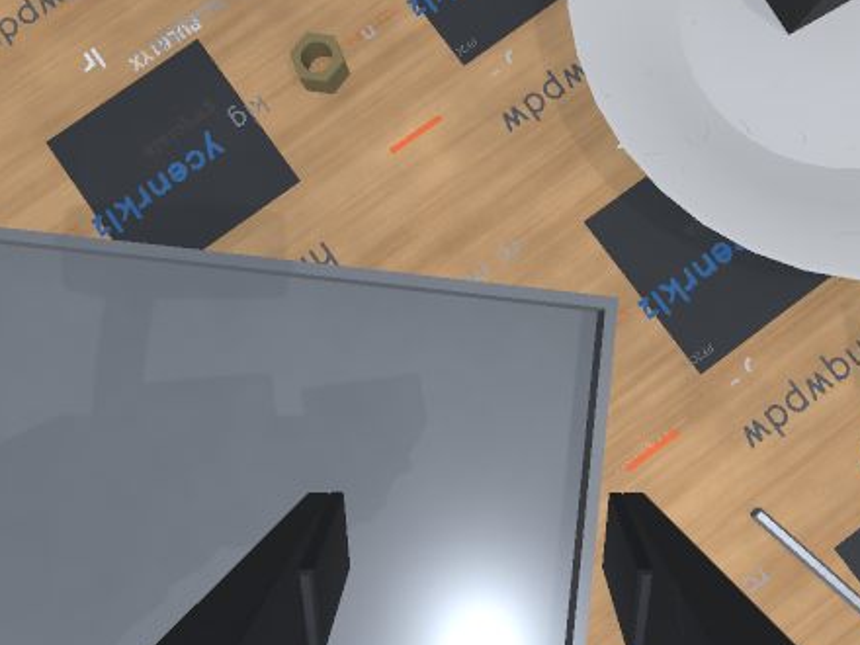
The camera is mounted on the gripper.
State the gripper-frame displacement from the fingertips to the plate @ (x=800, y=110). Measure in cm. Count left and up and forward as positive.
-13.0, +8.0, +14.9
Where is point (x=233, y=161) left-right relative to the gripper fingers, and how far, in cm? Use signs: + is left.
+10.0
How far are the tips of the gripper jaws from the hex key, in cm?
18.5
